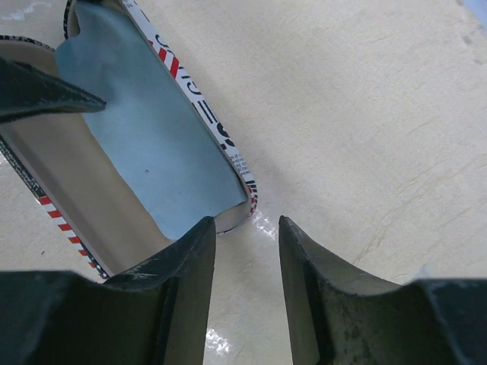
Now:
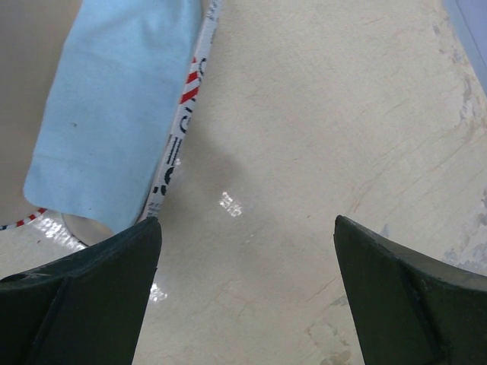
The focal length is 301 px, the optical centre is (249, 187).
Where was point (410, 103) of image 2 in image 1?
[441, 121]
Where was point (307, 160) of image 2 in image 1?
[312, 184]
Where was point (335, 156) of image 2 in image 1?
[347, 180]
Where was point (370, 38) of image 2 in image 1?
[380, 55]
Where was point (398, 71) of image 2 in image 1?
[420, 87]
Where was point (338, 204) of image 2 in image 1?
[356, 235]
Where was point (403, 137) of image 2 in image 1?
[437, 159]
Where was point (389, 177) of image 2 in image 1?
[423, 206]
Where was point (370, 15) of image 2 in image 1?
[377, 33]
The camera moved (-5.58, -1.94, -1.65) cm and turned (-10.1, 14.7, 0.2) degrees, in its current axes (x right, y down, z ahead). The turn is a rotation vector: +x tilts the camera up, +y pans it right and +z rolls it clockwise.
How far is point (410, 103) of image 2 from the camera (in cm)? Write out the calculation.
In image 1: (441, 121)
Lens distortion: small
Corrected for the turn = (441, 121) rotated by (10.1, -14.7, -0.2) degrees = (352, 73)
Parallax in x = 352 - 410 = -58 px
Pixels from centre = 352 - 249 = 103 px
Depth = (focal length × move right - pixels from centre × move ahead) / parallax = (301 × (-5.58) - 103 × (-1.65)) / (-58) = (-1679.58 - (-169.95)) / (-58) = -1509.63 / (-58) = 26.0 cm
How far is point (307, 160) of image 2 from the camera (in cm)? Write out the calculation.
In image 1: (312, 184)
Lens distortion: small
Corrected for the turn = (312, 184) rotated by (10.1, -14.7, -0.2) degrees = (234, 131)
Parallax in x = 234 - 307 = -73 px
Pixels from centre = 234 - 249 = -15 px
Depth = (focal length × move right - pixels from centre × move ahead) / parallax = (301 × (-5.58) - (-15) × (-1.65)) / (-73) = (-1679.58 - 24.75) / (-73) = -1704.33 / (-73) = 23.3 cm
